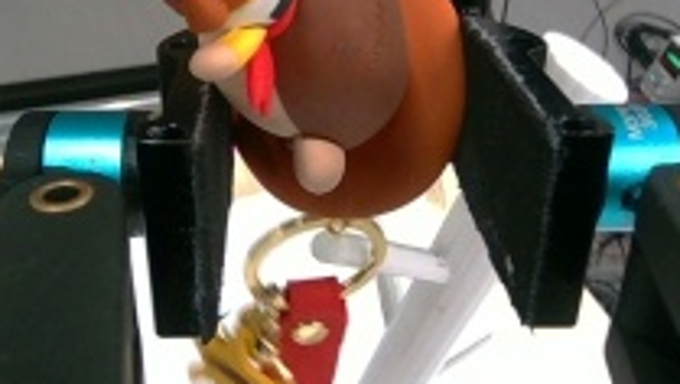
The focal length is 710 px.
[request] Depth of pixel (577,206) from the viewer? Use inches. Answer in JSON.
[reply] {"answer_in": 3.3}
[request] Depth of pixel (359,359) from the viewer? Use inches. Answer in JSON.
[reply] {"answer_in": 14.8}
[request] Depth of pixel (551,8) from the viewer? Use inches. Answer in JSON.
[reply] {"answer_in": 71.3}
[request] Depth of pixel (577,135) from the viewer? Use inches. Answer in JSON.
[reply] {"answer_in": 3.1}
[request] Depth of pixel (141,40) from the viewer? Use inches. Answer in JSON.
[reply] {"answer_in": 55.3}
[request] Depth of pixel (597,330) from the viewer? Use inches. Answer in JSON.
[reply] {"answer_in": 16.7}
